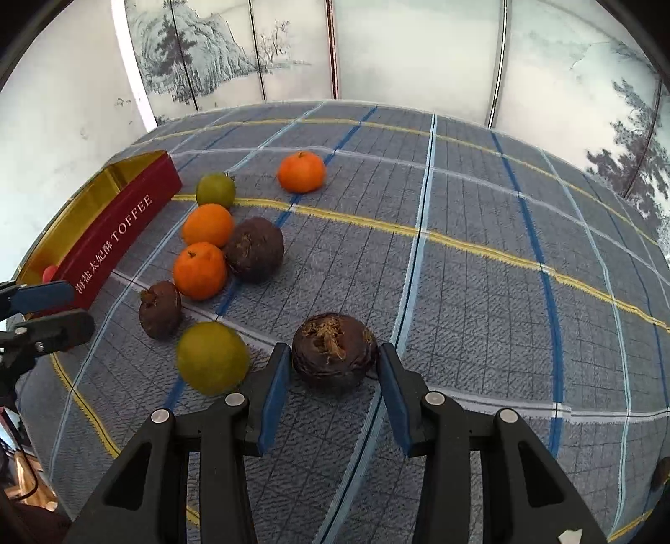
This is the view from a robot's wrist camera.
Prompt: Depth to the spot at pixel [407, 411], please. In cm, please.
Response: Looks like 7.2 centimetres.

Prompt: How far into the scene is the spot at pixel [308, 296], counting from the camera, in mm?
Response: I'd estimate 151 millimetres.

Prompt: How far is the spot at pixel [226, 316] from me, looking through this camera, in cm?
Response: The depth is 14.5 centimetres.

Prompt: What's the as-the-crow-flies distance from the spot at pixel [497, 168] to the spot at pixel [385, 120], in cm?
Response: It's about 17.9 centimetres.

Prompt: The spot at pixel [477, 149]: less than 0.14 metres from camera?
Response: No.

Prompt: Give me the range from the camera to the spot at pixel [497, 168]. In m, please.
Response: The spot at pixel [497, 168] sits about 0.240 metres away.

